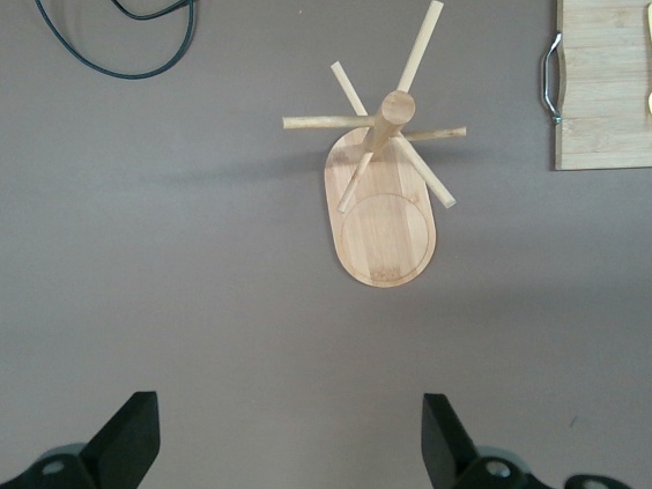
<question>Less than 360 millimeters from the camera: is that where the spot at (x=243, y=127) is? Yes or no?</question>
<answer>No</answer>
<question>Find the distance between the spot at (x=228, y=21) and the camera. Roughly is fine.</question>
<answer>604 millimeters</answer>
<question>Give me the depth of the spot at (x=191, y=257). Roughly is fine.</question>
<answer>631 millimeters</answer>
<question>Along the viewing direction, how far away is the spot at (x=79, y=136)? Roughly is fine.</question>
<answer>619 millimeters</answer>
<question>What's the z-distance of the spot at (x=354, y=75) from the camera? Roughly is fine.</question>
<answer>608 millimeters</answer>
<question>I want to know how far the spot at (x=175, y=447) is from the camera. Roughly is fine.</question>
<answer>656 millimeters</answer>
